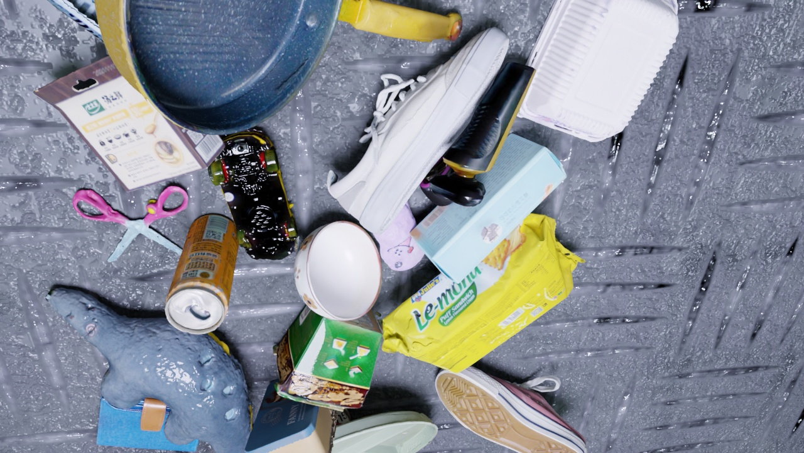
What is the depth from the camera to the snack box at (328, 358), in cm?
71.9
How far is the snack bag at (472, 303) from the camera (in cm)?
70.9
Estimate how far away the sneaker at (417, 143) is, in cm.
60.0
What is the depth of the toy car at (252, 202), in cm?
63.3
